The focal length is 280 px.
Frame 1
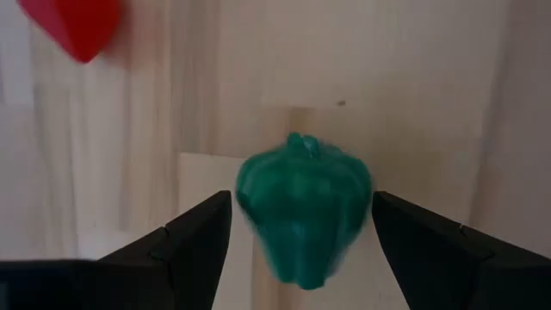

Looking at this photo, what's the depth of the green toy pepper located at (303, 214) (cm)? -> 9.0 cm, roughly.
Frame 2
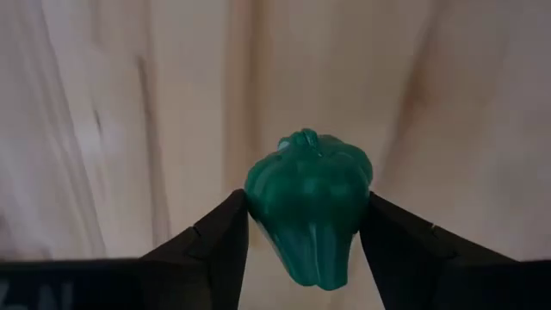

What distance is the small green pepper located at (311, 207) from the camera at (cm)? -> It's roughly 8.7 cm from the lens.
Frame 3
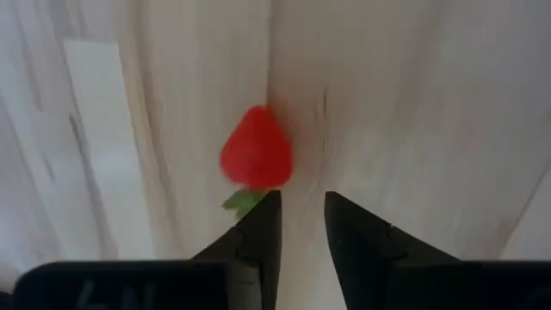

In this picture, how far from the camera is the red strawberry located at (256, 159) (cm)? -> Around 14.3 cm.
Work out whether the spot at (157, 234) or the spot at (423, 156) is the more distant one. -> I think the spot at (157, 234).
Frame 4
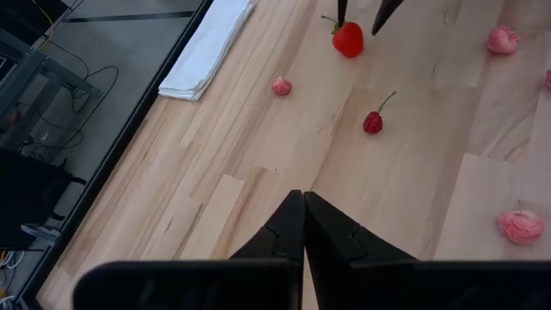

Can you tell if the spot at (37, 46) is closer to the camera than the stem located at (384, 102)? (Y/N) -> N
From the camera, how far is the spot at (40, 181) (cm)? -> 203.2 cm, roughly.
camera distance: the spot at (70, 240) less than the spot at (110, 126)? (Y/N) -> Y
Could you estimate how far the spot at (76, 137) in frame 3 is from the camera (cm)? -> It's 20.3 cm away.
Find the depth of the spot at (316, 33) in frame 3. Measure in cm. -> Its depth is about 13.4 cm.
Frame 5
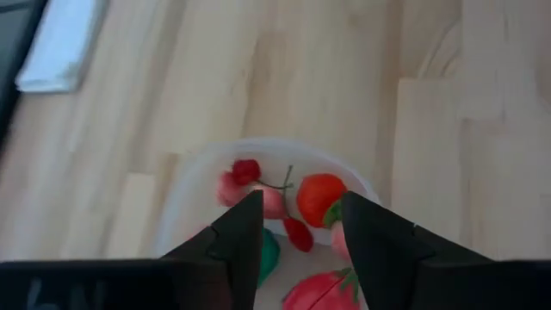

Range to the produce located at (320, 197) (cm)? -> About 19.7 cm.
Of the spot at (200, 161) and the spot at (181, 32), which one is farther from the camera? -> I'd go with the spot at (181, 32).
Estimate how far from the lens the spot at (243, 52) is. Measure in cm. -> Estimated at 30.5 cm.
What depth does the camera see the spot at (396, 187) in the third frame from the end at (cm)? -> Estimated at 15.5 cm.
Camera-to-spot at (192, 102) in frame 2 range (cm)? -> It's roughly 16.5 cm from the lens.
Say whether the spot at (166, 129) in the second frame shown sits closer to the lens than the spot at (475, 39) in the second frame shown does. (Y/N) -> N
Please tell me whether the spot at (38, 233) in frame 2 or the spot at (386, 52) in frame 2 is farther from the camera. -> The spot at (38, 233) in frame 2 is more distant.
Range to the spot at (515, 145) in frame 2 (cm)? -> Roughly 13.5 cm.
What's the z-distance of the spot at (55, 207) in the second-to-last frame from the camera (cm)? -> Depth: 212.2 cm.
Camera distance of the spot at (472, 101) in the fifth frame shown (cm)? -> Looks like 22.0 cm.
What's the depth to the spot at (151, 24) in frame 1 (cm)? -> 13.9 cm.
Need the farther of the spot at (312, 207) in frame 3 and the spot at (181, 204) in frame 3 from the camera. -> The spot at (181, 204) in frame 3, it's more distant.
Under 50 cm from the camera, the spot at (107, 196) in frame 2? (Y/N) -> Y
